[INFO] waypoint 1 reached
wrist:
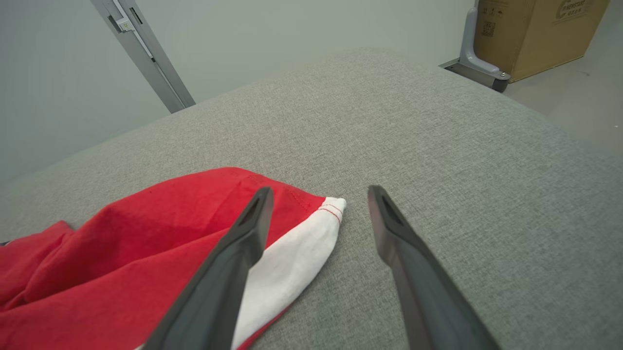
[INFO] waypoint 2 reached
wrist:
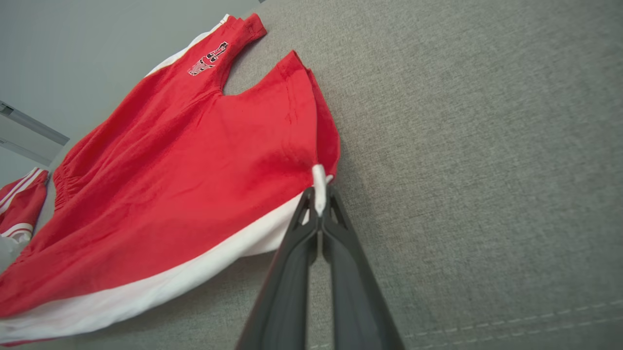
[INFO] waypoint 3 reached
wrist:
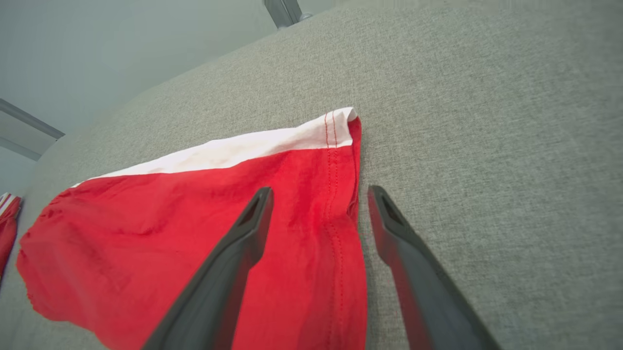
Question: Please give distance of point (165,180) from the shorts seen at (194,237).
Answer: 71 mm.

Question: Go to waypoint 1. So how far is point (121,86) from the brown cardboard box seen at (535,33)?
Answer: 1184 mm.

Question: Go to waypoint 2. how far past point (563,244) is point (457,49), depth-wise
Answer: 49 mm.

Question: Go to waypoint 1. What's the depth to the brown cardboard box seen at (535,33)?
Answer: 733 mm.

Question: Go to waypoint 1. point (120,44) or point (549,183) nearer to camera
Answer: Point (549,183).

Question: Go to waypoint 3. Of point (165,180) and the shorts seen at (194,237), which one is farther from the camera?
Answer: Point (165,180).

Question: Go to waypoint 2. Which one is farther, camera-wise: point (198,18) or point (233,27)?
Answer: Point (198,18).

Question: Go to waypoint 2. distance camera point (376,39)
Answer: 174 mm.

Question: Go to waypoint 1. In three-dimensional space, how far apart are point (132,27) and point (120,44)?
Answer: 44 mm.

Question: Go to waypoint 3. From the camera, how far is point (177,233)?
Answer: 180 mm.

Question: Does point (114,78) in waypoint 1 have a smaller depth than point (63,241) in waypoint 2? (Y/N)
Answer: N.

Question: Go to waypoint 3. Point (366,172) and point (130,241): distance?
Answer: 196 mm.

